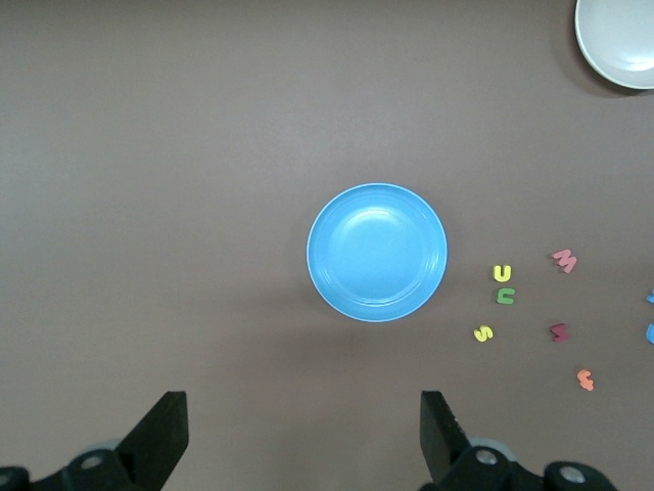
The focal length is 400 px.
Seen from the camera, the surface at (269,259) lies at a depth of 587mm.
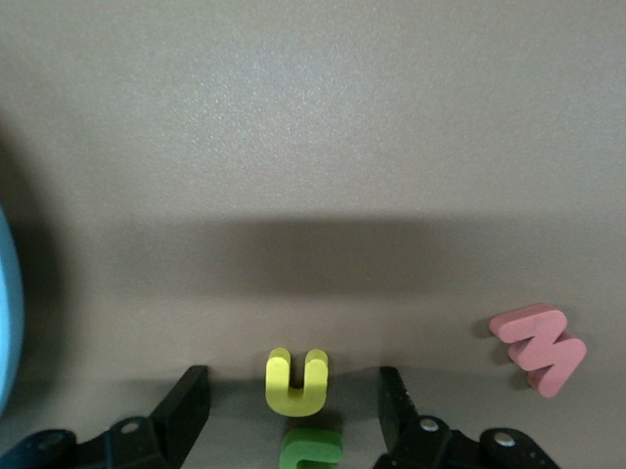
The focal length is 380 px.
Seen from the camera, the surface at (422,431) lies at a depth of 107mm.
